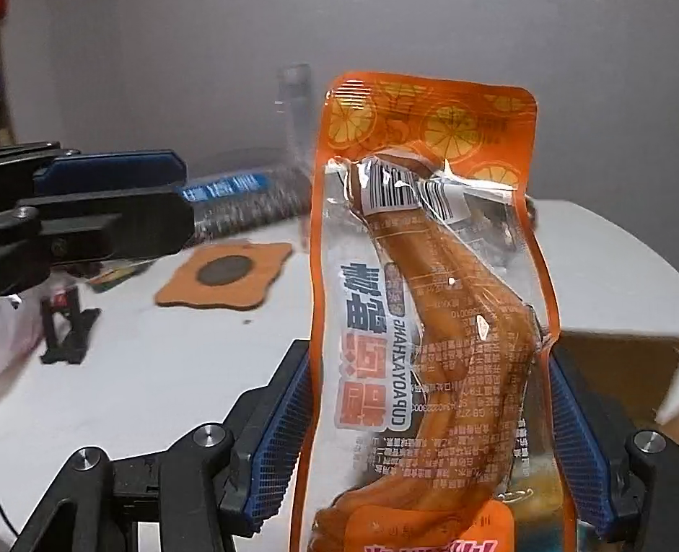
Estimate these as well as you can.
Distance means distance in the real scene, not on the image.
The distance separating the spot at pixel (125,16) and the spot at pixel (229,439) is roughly 1.67 m.
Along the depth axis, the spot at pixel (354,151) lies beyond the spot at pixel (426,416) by 0.04 m.
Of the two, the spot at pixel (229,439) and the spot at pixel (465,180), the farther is the spot at pixel (465,180).
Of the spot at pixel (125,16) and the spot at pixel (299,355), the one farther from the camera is the spot at pixel (125,16).
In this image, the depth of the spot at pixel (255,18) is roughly 1.16 m.
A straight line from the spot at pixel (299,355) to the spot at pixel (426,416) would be 0.03 m long.
